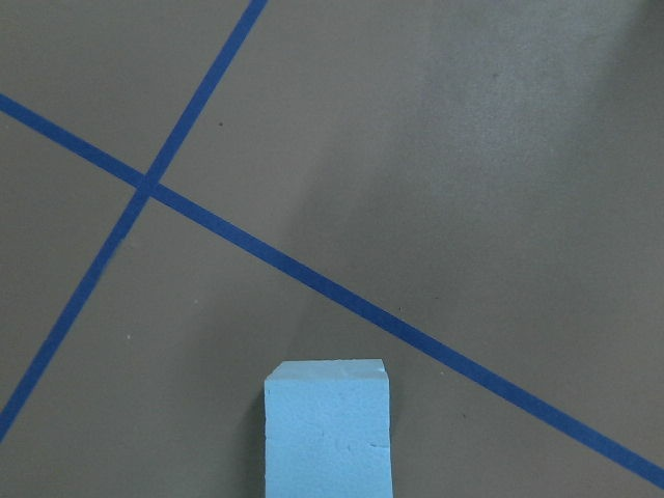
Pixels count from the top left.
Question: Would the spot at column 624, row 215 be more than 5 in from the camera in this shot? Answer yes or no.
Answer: Yes.

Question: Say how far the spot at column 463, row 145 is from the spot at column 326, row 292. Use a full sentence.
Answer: The spot at column 326, row 292 lies at a distance from the spot at column 463, row 145 of about 4.7 in.

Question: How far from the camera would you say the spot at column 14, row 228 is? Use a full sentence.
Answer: The spot at column 14, row 228 has a depth from the camera of 11.9 in.

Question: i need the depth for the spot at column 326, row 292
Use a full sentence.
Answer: The distance between the lens and the spot at column 326, row 292 is 11.2 in.

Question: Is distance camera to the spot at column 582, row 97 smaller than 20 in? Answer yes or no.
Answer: Yes.

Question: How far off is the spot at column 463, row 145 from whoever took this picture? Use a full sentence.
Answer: The range from the camera to the spot at column 463, row 145 is 11.3 in.

